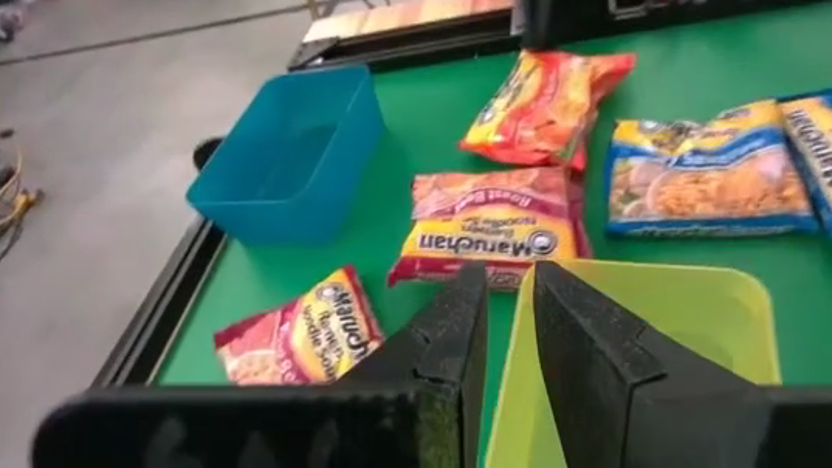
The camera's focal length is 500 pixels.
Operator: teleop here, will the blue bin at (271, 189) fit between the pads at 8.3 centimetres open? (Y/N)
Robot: N
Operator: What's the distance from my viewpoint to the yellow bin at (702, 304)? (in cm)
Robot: 28.5 centimetres
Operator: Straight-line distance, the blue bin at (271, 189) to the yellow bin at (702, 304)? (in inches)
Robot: 16.2 inches
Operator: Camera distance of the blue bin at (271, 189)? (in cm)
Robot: 51.6 centimetres
